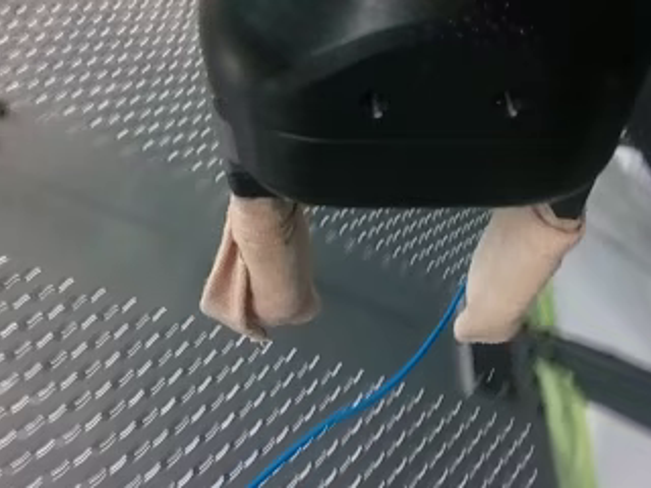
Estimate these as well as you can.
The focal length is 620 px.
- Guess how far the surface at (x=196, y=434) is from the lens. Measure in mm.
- 390 mm.
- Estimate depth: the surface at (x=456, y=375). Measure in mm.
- 534 mm.
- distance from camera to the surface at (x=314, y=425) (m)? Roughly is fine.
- 0.43 m.
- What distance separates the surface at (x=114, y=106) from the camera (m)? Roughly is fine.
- 0.50 m.
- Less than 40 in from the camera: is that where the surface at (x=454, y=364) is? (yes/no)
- Yes.
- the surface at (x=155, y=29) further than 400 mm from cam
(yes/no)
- Yes.
